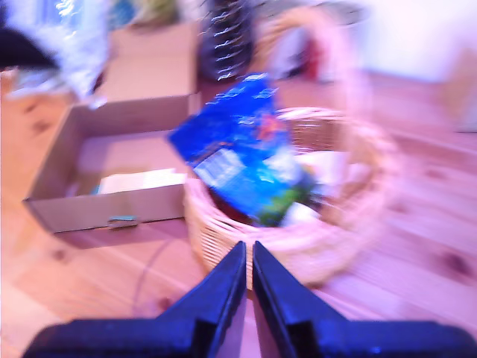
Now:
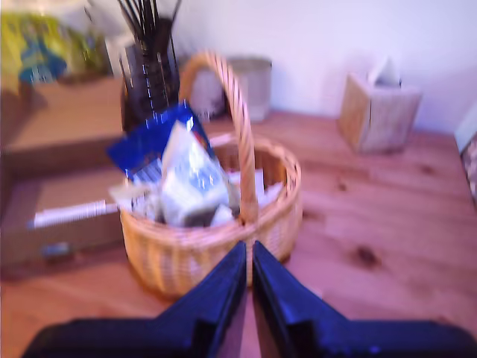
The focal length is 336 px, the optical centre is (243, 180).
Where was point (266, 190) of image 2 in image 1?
[346, 177]
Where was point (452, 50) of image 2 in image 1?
out of view
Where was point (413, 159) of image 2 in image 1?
out of view
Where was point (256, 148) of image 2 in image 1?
[341, 128]
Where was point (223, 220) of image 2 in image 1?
[300, 221]
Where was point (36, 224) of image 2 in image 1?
[103, 194]
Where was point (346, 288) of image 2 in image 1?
[430, 299]
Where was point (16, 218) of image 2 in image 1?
[85, 178]
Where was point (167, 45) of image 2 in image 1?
out of view
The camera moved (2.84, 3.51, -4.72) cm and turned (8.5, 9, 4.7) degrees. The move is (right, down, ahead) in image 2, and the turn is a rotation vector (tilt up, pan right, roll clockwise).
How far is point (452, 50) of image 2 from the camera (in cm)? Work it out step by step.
Match in image 1: out of view, so can't triangulate
Estimated depth ≈ 62.6 cm
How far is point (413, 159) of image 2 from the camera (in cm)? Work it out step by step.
Match in image 1: out of view, so can't triangulate
Estimated depth ≈ 63.6 cm
